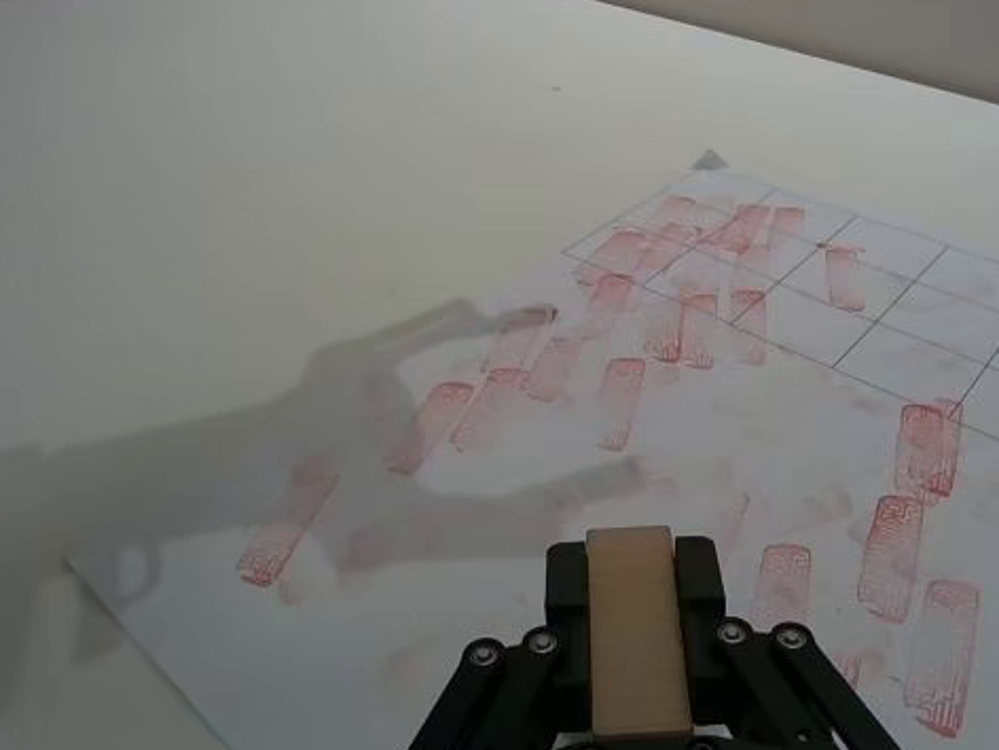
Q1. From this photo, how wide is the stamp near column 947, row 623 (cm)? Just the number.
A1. 1.4

